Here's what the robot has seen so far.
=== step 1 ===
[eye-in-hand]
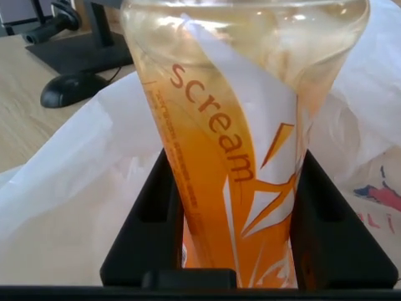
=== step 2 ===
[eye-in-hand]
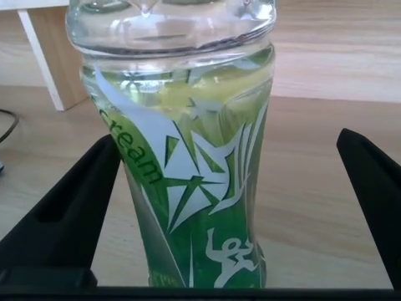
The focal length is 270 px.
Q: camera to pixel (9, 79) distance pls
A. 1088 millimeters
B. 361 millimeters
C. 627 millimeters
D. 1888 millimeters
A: C. 627 millimeters
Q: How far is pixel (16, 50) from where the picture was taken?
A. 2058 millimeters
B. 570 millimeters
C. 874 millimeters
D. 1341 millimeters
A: B. 570 millimeters
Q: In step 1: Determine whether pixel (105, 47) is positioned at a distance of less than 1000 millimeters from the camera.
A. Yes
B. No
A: A. Yes
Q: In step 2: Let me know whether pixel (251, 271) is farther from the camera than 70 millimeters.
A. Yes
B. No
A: A. Yes
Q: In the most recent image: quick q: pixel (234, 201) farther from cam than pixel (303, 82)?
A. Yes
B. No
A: B. No
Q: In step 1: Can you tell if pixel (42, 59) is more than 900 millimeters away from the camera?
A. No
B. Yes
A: A. No
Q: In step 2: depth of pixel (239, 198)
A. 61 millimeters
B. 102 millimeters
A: B. 102 millimeters
